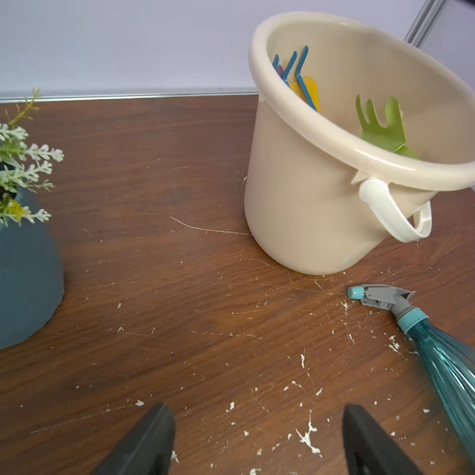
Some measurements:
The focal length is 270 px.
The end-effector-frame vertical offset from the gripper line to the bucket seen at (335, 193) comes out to 3.5 cm up.
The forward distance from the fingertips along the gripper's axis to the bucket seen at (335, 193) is 13.9 cm.
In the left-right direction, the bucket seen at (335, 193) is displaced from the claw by 6.2 cm right.
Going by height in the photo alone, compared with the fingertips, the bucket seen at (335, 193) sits higher.
